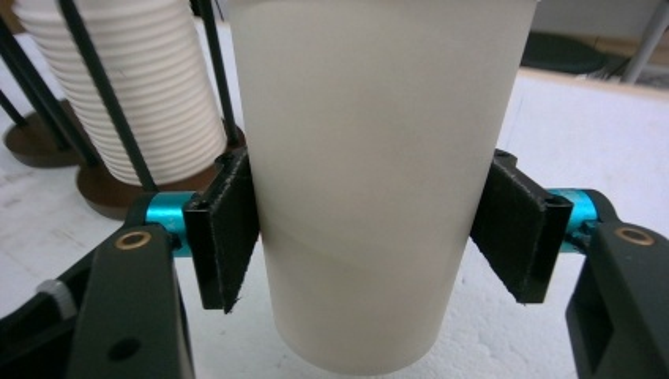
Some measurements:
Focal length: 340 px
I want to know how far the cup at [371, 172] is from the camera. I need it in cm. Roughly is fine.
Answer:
~7 centimeters
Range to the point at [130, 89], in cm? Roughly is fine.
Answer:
~17 centimeters
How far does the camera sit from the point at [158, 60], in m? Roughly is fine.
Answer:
~0.17 meters
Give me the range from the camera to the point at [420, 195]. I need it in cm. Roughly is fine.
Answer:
~7 centimeters
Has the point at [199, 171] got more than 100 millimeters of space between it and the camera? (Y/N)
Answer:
Y
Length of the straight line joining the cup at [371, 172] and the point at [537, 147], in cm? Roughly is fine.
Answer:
~22 centimeters
